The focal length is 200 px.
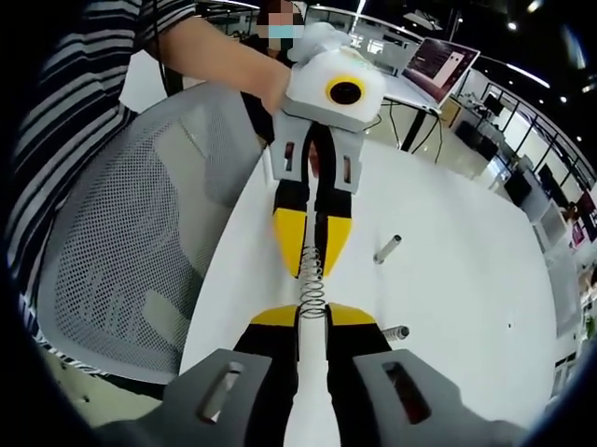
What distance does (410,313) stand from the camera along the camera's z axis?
0.221m

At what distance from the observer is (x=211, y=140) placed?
0.263 m

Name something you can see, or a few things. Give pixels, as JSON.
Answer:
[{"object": "mesh chair", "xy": [141, 242]}]

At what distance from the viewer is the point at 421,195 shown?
0.382m

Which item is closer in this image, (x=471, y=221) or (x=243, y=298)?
(x=243, y=298)

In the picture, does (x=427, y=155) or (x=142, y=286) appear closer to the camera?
(x=142, y=286)

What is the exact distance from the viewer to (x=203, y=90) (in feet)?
0.739

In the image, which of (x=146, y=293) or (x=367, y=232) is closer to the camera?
(x=146, y=293)

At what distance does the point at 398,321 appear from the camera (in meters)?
0.213

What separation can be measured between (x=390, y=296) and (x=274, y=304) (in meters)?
0.152

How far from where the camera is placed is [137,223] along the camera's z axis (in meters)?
0.160

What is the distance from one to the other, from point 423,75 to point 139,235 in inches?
31.96

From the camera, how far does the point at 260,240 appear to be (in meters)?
0.261

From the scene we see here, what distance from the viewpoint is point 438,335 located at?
20.0 centimetres

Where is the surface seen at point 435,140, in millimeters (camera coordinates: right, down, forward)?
(2204, -1363, 2643)

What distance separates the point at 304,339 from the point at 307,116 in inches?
8.61

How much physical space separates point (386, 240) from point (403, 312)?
116 mm

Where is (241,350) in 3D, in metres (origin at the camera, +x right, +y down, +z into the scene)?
(-0.025, 0.051, 0.061)
